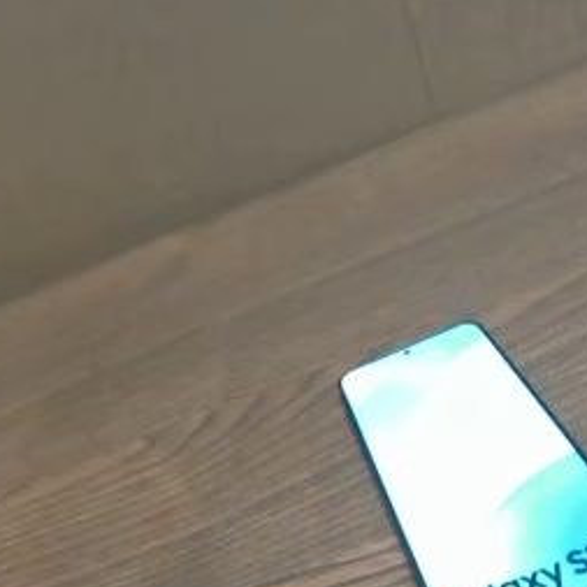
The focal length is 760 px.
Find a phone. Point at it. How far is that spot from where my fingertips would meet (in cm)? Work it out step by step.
Where the fingertips would meet: pixel (224, 564), depth ≈ 9.5 cm
Phone: pixel (520, 530), depth ≈ 26.4 cm
Forward = object depth - fingertip depth = 26.4 - 9.5 = 16.9 cm
Right of the fingertips ≈ 10.3 cm
Down from the fingertips ≈ 4.8 cm
Distance = sqrt(forward^2 + right^2 + down^2) = sqrt(16.9^2 + 10.3^2 + 4.8^2) = 20.4 cm
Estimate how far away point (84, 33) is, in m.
0.563
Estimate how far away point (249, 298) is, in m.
0.488
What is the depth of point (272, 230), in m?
0.555
